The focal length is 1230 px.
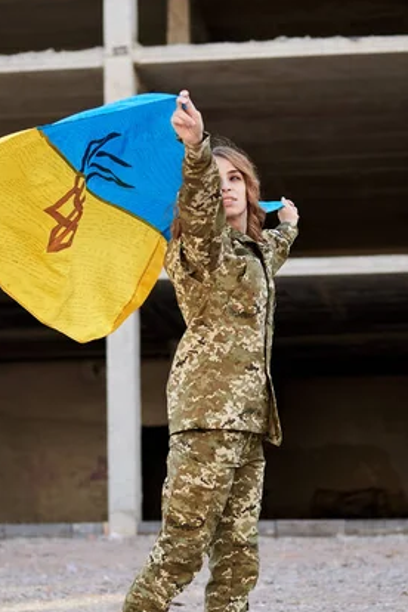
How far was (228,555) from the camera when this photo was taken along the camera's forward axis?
3457mm

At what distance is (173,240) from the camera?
3.51m

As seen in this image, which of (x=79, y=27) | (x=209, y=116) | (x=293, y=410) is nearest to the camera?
(x=209, y=116)

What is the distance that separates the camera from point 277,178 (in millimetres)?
17846

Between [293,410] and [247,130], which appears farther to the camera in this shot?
[293,410]

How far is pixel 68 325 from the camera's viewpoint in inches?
155

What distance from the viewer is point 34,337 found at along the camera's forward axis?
724 inches

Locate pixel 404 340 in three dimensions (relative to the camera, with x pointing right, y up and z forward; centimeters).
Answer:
(304, -53, 1856)

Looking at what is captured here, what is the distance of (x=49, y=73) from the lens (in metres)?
13.2

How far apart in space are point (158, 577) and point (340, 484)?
17789 millimetres

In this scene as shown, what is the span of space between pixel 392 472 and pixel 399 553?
11.0 m

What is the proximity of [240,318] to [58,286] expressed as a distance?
0.76 metres

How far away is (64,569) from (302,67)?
6324 millimetres

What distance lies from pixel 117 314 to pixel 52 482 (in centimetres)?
1674

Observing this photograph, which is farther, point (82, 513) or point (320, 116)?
point (82, 513)

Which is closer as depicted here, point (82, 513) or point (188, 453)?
point (188, 453)

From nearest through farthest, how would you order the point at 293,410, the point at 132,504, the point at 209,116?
the point at 132,504 → the point at 209,116 → the point at 293,410

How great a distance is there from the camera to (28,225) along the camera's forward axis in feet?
12.8

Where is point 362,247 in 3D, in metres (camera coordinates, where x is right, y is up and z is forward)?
(2.73, 1.00, 21.06)

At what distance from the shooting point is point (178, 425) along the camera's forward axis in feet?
11.2

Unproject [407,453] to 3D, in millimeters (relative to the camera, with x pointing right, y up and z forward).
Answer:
(3447, -2494, 20743)

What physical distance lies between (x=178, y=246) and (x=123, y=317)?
2.03 ft

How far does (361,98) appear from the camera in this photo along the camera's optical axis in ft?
46.5
